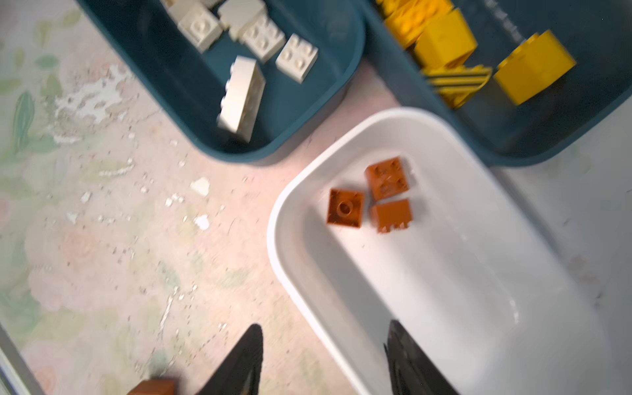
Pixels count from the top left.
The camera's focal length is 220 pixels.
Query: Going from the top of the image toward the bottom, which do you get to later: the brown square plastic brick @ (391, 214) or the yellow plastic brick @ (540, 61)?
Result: The brown square plastic brick
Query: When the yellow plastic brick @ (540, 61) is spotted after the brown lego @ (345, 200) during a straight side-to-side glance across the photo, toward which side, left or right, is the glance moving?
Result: Right
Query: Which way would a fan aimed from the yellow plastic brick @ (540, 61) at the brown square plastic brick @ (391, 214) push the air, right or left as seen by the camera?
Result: Left
